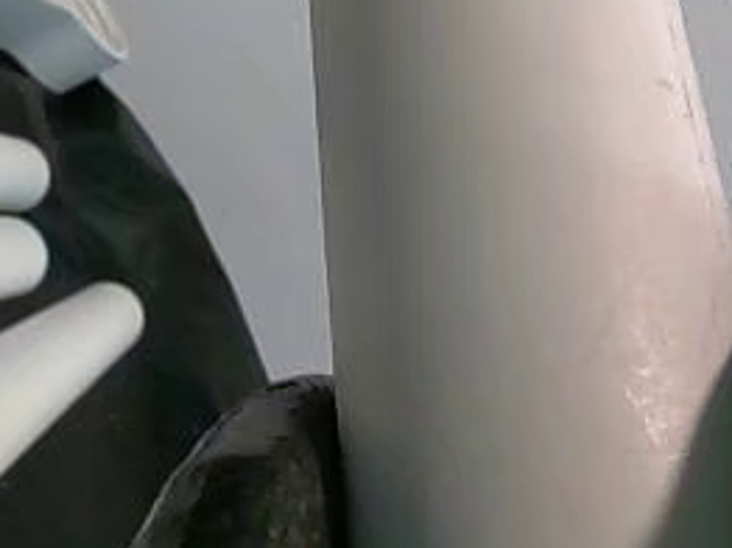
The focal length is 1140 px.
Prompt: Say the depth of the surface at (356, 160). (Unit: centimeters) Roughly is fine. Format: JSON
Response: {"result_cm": 9}

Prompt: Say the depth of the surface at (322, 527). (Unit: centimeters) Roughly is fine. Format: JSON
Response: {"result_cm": 8}

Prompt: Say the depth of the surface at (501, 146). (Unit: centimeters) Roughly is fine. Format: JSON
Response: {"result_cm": 8}

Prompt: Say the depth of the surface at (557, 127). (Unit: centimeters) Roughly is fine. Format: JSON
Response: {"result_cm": 8}

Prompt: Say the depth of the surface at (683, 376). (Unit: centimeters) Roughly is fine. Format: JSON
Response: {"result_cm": 8}

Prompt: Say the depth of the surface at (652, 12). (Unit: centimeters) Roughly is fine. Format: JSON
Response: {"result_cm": 9}

